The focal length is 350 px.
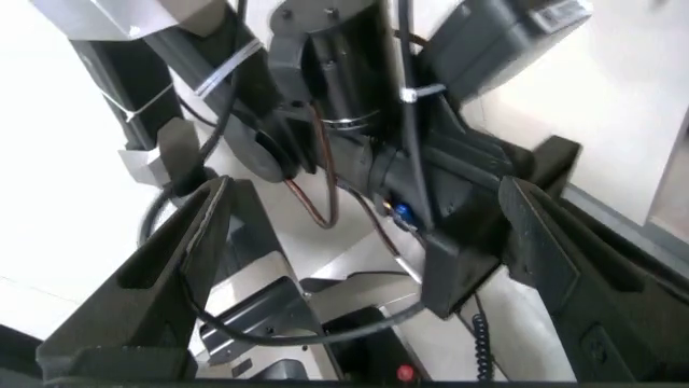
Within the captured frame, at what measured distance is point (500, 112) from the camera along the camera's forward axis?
79.2 centimetres

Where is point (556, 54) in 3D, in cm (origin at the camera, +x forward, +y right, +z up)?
(53.8, 32.9, 21.2)

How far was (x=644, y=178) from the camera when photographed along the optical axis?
0.548 m

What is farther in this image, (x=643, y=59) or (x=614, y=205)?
(x=614, y=205)

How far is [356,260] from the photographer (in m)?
1.001

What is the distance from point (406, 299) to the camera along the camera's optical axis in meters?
0.830

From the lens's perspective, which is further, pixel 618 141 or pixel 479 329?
pixel 479 329

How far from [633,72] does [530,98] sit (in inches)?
8.63

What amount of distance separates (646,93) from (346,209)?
672 mm

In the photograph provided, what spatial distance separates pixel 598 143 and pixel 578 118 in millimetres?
55

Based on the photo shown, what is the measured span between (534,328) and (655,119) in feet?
1.447

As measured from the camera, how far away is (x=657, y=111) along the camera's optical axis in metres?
0.457

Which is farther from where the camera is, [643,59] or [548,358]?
[548,358]

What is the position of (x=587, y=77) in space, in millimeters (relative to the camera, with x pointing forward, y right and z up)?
(516, 362, 170)

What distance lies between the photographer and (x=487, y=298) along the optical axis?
0.776 metres

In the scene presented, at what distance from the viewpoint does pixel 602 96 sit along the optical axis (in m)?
0.517

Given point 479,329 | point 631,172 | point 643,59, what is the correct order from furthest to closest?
1. point 479,329
2. point 631,172
3. point 643,59

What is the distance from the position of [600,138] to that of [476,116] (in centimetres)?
36.2

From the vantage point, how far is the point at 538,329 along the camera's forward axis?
0.698 m

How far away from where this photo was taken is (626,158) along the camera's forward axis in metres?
0.555

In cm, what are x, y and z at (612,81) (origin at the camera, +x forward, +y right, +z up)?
(48.6, 37.6, 15.4)

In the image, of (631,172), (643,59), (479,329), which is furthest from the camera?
(479,329)

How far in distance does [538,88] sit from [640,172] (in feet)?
0.686
